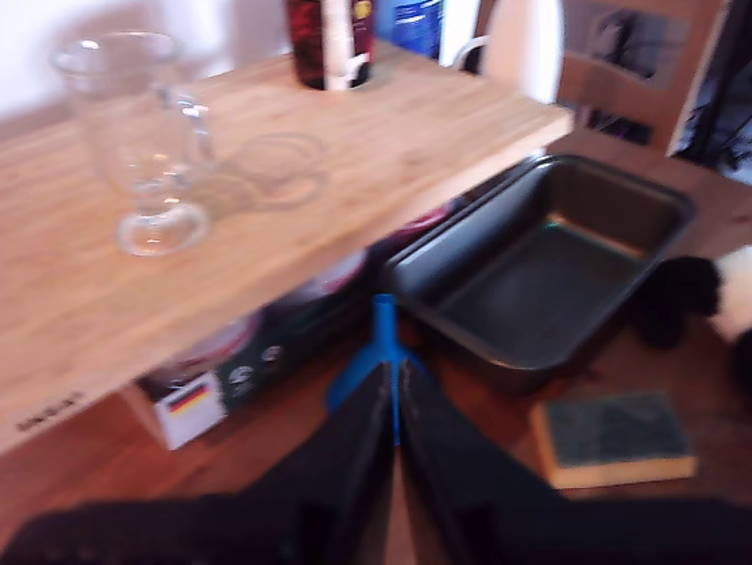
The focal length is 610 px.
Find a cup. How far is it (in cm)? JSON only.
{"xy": [330, 4], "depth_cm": 47.5}
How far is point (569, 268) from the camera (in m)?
0.565
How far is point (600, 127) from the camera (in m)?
0.822
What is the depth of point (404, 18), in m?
0.637
